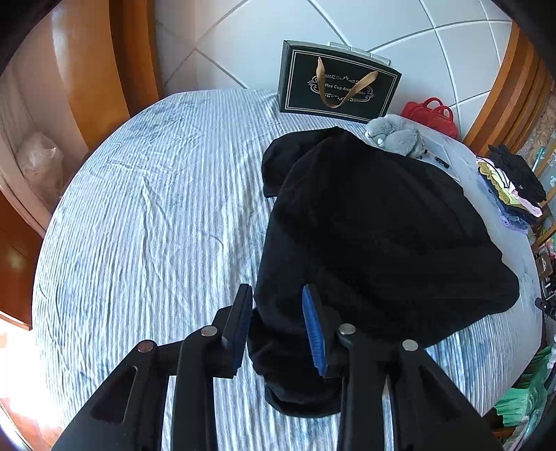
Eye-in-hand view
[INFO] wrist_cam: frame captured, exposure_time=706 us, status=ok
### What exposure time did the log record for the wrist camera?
706 us

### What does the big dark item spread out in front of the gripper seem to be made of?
Soft black fabric

### If I'm looking through this camera, how far away is the limp black cotton garment near column 375, row 236? Answer in a sentence.
The distance from the camera to the limp black cotton garment near column 375, row 236 comes out to 0.283m.

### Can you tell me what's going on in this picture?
A dark gripper reaches over a rounded, pale-covered surface where a black garment is spread out, with a dark box, a red bag and a pile of folded clothes around the edges.

### depth of pixel column 341, row 76
Answer in a sentence.
The camera sees pixel column 341, row 76 at a depth of 0.361m.

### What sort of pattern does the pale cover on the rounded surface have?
It has fine, faint stripes.

